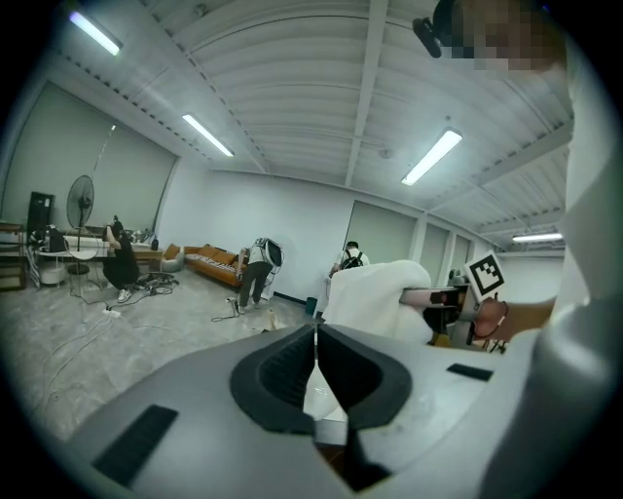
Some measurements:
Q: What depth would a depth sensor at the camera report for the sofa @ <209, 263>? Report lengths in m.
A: About 2.83 metres.
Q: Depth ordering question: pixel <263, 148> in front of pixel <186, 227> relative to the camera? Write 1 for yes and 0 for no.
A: 1
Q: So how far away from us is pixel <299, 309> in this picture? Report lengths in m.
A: About 2.87 metres.
